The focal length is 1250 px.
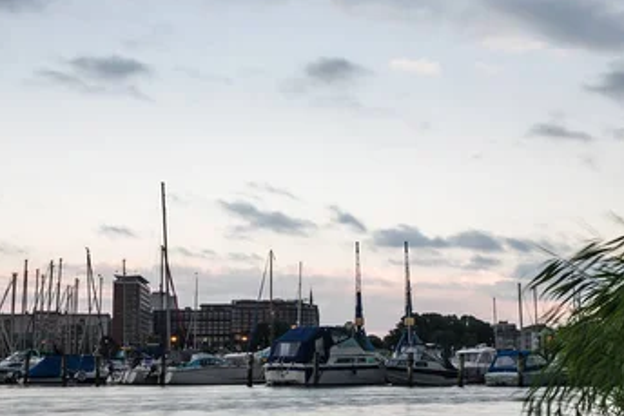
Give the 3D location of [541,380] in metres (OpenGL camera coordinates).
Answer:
(3.59, -2.70, -19.45)

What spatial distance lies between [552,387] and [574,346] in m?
0.72

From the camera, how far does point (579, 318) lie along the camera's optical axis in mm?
19450

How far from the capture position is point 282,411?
50.0 metres

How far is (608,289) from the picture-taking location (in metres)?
19.2

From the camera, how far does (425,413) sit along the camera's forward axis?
155 feet

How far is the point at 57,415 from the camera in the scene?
48.4 m

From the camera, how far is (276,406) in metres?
56.2

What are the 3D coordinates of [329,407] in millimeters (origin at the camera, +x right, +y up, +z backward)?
(736, -8533, -53377)

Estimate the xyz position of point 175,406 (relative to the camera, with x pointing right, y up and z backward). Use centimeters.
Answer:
(-637, -920, -5828)

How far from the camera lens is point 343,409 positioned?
169 ft

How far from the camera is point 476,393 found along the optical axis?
79.3 meters

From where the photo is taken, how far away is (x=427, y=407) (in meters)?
53.2
